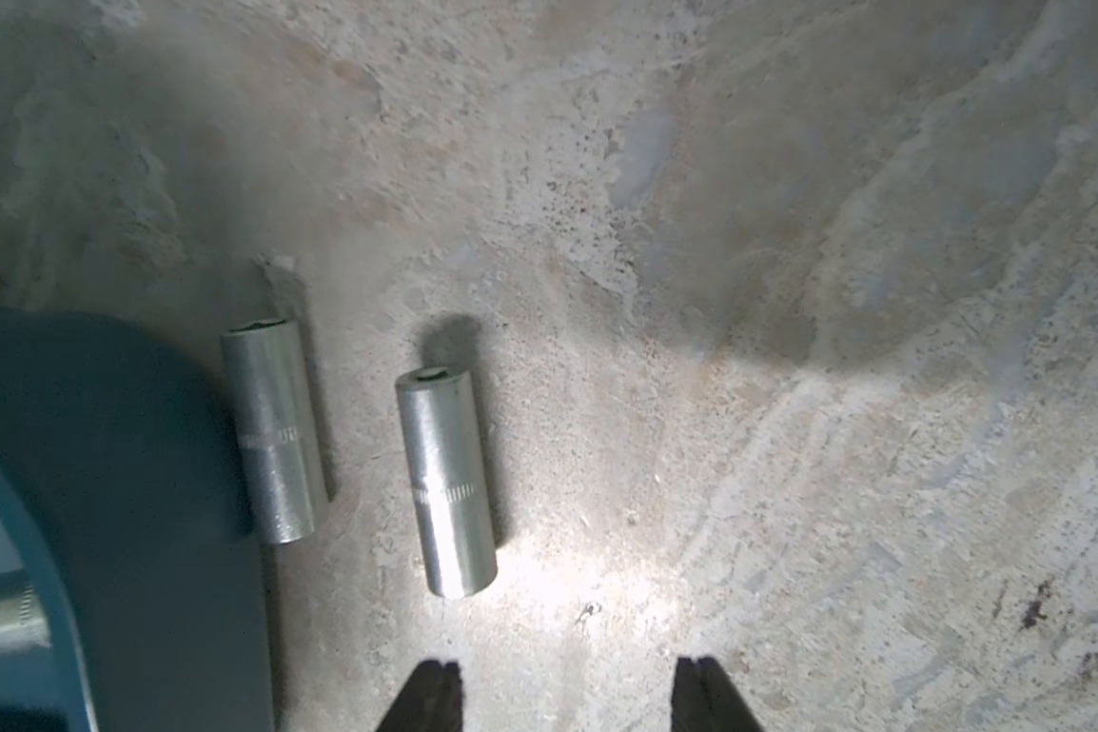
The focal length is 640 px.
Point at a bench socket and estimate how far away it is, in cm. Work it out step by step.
Pixel: (276, 442)
Endpoints: (258, 322), (295, 540)
Span in pixels = √((295 − 258)² + (540 − 322)²) = 221 px
Actual span ≈ 4.7 cm
Depth = focal length × actual span ÷ span in pixels = 640 × 4.7 ÷ 221 = 13.6 cm
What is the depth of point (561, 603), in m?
0.16
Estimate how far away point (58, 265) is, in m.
0.16
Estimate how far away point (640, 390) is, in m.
0.14
